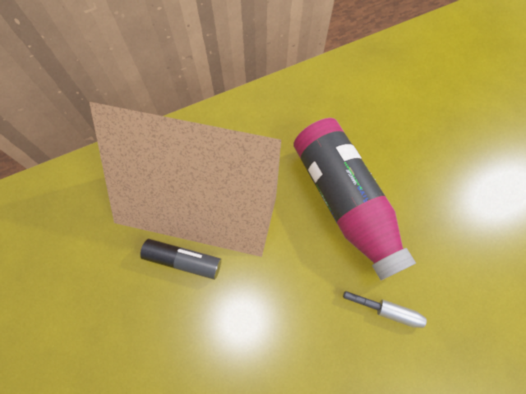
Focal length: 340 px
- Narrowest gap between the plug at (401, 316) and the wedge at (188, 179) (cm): 7.4cm
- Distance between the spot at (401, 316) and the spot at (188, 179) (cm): 19.6cm
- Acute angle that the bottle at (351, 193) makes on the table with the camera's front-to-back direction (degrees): 24 deg
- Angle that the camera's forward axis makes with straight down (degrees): 23 deg
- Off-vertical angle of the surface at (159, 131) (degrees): 30 deg
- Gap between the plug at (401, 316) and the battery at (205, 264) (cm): 10.4cm
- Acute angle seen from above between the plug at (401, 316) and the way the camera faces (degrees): 71 deg
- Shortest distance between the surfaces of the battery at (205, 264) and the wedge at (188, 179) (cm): 1.1cm
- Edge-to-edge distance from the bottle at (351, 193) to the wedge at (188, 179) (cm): 3.3cm
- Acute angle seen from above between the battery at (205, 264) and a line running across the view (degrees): 15 deg
